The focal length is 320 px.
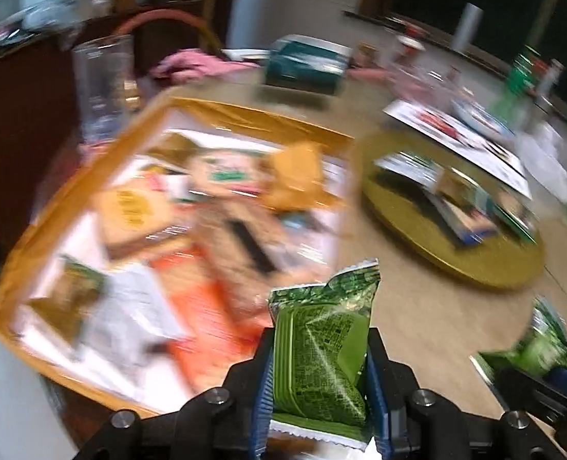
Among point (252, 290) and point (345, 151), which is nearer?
point (252, 290)

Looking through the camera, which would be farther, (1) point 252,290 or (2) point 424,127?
(2) point 424,127

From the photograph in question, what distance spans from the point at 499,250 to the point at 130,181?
1.391 feet

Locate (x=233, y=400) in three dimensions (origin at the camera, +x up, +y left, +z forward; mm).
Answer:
(-44, 14, 73)

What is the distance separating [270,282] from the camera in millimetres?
180

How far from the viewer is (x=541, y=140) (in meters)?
0.566

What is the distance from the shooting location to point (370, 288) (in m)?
0.104

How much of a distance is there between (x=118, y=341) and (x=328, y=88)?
51.0 centimetres

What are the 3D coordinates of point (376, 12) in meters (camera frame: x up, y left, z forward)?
(1.172, -0.443, 1.332)

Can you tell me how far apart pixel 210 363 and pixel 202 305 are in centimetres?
3.8

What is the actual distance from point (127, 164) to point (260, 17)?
1.806 meters

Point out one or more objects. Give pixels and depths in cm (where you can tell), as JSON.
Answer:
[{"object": "flat green snack packet", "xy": [320, 357], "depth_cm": 9.3}, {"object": "orange tray", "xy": [10, 334]}]

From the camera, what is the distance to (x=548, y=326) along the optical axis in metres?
0.124

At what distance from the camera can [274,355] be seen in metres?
0.098

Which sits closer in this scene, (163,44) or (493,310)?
(493,310)

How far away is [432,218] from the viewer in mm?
348

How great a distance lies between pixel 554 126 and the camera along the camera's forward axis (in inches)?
44.88

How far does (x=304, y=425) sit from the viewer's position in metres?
0.083
